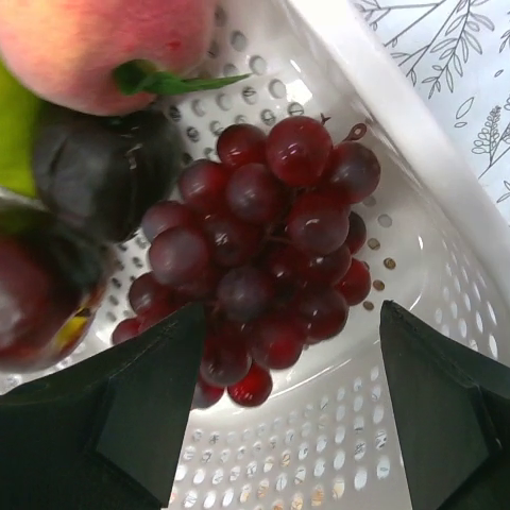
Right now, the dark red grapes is 3.0 centimeters from the gripper tips.
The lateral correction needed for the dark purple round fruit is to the left.
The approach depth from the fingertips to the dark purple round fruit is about 3.7 centimeters.
